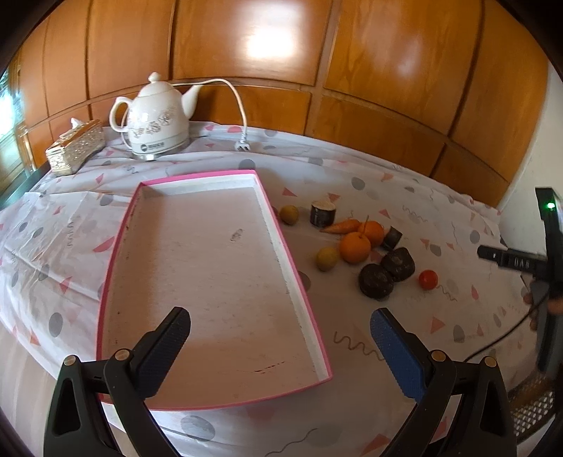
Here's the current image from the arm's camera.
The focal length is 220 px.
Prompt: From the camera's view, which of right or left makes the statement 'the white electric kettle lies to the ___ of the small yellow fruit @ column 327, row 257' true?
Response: Left.

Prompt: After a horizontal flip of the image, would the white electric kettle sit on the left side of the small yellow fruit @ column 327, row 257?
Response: No.

